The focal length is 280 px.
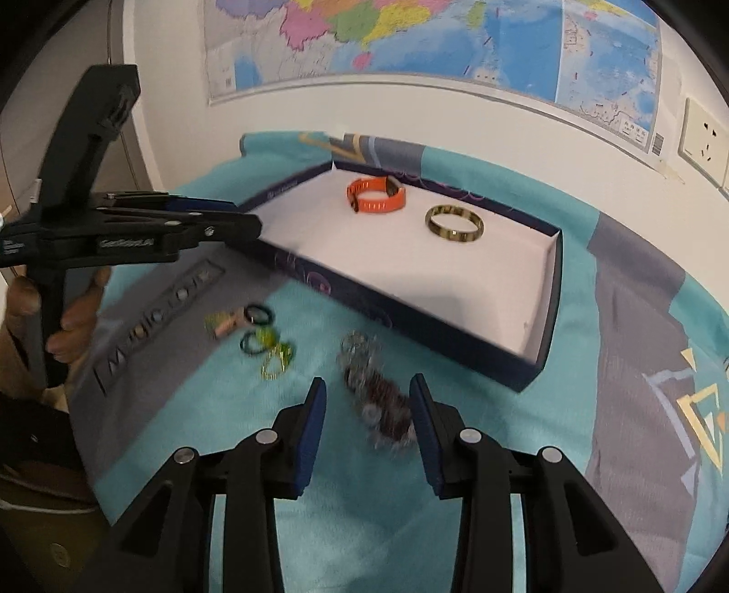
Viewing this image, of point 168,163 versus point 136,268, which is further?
point 168,163

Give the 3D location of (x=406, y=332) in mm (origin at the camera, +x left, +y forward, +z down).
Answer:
(-26, 177, 11)

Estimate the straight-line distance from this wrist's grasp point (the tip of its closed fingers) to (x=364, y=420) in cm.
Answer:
2.5

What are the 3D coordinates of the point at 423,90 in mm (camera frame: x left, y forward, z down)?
(-79, 288, -311)

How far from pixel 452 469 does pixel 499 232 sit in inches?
10.39

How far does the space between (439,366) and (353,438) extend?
0.225 feet

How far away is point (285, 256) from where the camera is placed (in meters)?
0.202

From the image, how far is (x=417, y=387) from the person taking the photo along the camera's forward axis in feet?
0.353

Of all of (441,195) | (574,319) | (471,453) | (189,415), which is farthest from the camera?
(441,195)

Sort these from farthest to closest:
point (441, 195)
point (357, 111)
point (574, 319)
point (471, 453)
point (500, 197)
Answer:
1. point (357, 111)
2. point (500, 197)
3. point (441, 195)
4. point (574, 319)
5. point (471, 453)

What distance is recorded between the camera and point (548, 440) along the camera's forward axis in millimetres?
128

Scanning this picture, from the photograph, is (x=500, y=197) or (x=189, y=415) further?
(x=500, y=197)

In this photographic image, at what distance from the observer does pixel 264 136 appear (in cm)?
47.2

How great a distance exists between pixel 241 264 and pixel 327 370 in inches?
5.55

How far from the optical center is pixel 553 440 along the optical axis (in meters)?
0.128

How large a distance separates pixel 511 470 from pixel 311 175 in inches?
14.13

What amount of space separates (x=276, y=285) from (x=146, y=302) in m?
0.140

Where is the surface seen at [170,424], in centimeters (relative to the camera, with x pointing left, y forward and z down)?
(12.6, 13.8, 7.0)

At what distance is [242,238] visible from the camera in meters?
0.160

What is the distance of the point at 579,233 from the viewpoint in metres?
0.270

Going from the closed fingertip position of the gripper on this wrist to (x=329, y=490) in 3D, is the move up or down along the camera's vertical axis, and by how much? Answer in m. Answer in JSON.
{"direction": "down", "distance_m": 0.052}

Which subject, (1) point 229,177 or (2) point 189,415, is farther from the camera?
(1) point 229,177

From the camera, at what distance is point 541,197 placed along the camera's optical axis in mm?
281

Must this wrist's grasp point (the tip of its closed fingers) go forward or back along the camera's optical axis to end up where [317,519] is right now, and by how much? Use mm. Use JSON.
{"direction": "back", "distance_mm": 19}

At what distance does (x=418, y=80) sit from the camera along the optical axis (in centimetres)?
28.0

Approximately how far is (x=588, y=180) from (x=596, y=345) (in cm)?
22.7

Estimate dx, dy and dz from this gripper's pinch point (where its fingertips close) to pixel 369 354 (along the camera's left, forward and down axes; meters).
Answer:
(-0.001, 0.043, -0.013)
